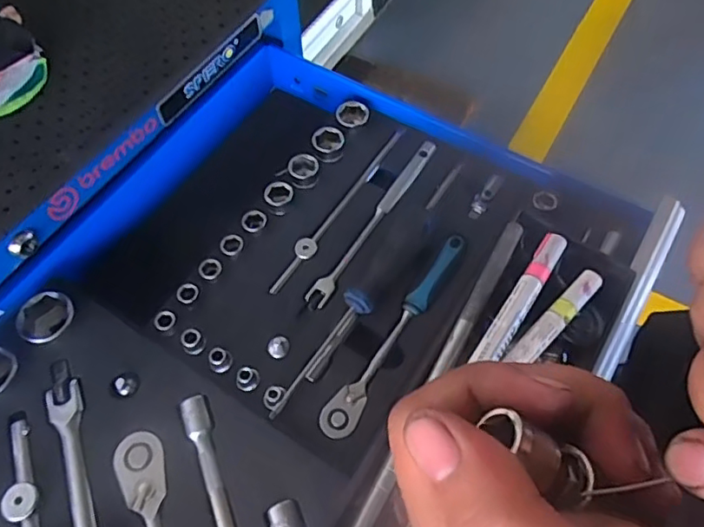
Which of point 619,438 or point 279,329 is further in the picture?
point 279,329

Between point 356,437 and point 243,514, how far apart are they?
8.8 centimetres

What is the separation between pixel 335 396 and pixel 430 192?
19.5 cm

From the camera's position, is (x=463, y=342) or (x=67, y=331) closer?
(x=463, y=342)

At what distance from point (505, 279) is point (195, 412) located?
9.15 inches

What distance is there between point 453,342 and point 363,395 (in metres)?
0.08

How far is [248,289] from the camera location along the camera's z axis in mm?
454

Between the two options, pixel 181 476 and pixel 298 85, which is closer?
pixel 181 476

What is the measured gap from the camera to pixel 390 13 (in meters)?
2.08

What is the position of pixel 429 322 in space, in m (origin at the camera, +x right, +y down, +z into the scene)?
(0.059, 0.046, 0.445)

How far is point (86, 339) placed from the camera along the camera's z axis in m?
0.43

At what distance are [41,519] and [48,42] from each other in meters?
0.36

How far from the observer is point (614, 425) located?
160 mm

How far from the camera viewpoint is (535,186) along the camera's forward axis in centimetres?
49.0

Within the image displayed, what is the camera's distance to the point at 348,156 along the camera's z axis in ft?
1.69

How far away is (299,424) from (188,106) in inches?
11.01

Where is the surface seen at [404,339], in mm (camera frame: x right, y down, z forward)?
(40, 57, 437)

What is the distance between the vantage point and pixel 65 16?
0.49 m

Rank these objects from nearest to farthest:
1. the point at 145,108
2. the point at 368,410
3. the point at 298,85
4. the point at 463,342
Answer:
the point at 463,342 < the point at 368,410 < the point at 145,108 < the point at 298,85

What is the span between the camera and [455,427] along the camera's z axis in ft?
0.46

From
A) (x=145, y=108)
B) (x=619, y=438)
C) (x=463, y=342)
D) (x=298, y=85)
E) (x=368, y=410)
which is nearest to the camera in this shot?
(x=619, y=438)

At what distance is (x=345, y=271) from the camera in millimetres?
455

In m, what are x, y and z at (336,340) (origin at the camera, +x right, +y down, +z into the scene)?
(-0.012, 0.058, 0.435)
